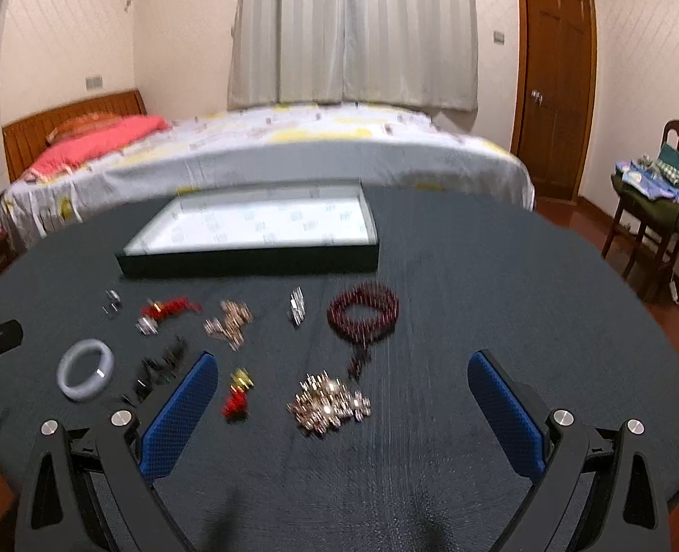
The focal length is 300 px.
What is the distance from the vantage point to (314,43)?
1493 millimetres

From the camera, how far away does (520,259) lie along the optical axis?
347mm

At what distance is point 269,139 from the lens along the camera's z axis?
673 millimetres

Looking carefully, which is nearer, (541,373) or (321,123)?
(541,373)

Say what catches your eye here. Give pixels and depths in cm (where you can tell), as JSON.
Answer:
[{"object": "dark red bead bracelet", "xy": [364, 313]}, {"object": "shallow black tray", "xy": [250, 263], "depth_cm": 31.7}, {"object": "bed", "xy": [294, 149], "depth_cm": 62.3}, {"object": "small red tassel charm", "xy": [238, 394], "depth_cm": 19.1}]

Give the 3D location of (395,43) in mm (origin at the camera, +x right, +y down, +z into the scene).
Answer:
(346, -1463, 1460)

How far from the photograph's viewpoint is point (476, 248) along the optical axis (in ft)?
1.211

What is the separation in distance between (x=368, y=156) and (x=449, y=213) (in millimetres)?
242

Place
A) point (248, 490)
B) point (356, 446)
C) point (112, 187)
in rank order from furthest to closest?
point (112, 187)
point (356, 446)
point (248, 490)

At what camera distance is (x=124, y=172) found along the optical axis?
65.9cm

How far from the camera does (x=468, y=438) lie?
16.7cm

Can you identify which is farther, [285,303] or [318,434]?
[285,303]

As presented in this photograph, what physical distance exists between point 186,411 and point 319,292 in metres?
0.222

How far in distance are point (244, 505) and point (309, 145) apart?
2.106 feet

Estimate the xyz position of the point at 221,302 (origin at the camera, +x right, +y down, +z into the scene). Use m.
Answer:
(-0.119, 0.027, 0.287)

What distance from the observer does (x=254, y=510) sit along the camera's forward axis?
131 millimetres

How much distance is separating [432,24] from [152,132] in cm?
185.5

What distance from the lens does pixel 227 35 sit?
149.8 cm
